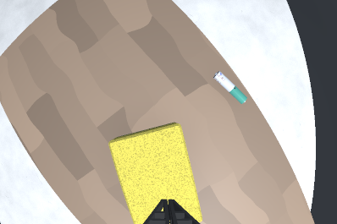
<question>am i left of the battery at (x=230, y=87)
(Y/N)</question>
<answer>Y</answer>
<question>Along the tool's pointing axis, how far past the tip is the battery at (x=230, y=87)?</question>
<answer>63 millimetres</answer>
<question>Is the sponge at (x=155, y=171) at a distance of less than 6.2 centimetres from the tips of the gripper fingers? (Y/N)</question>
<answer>Y</answer>
